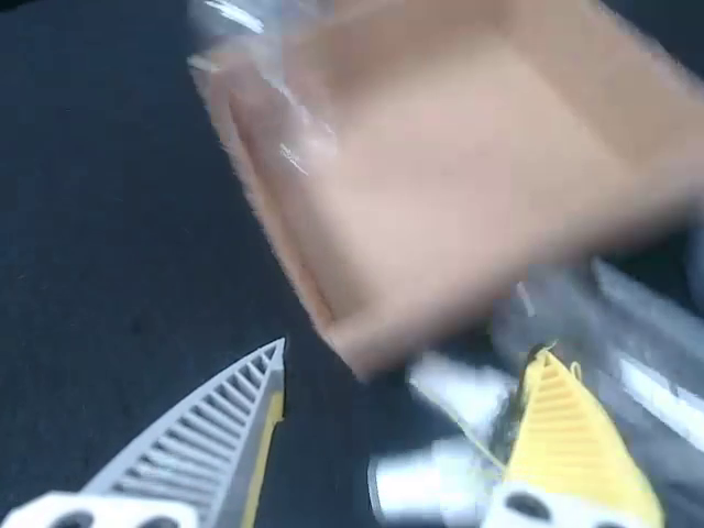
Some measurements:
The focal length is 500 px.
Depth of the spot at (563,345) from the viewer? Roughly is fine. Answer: 0.18 m from the camera.
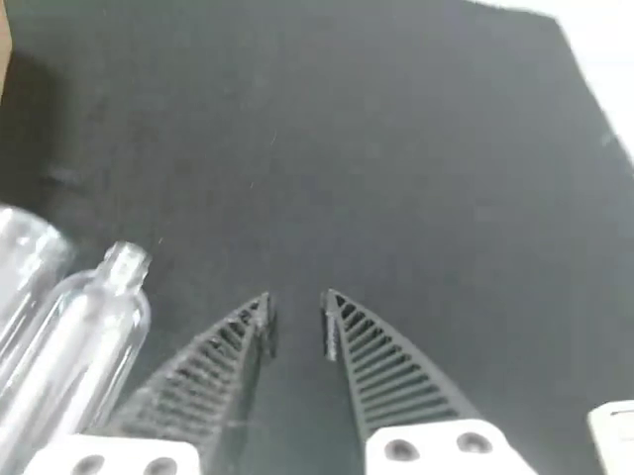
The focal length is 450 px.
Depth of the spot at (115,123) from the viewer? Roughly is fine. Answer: 0.26 m from the camera.
